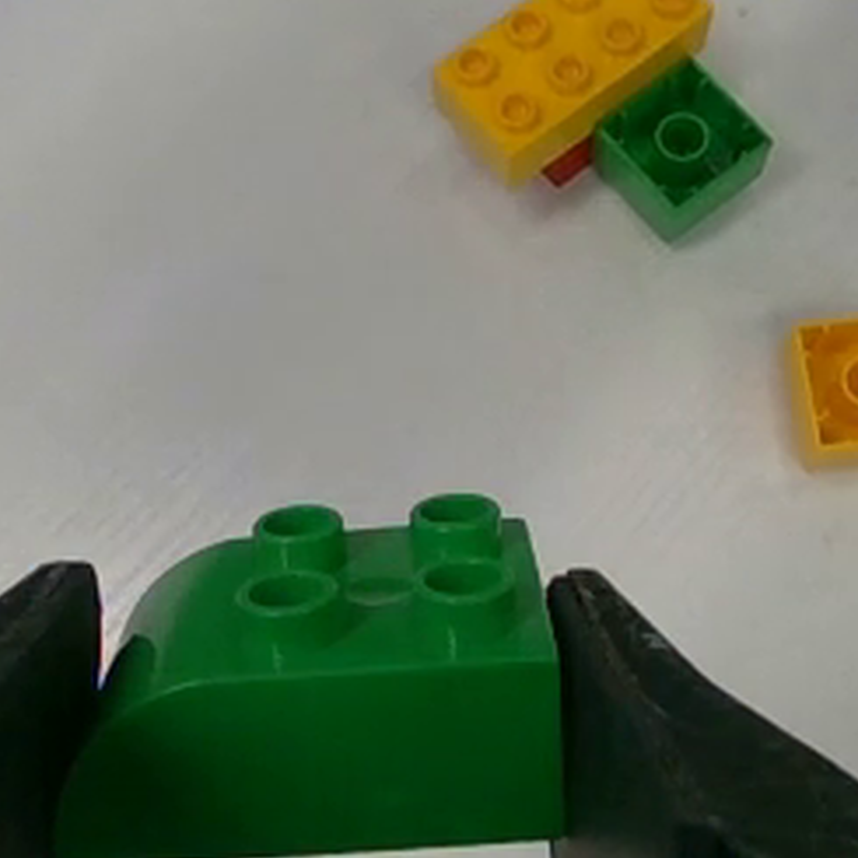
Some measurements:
What distance is the green rounded brick from the camera at? -> Around 11.8 centimeters.
width of the green rounded brick? -> Around 4.1 centimeters.
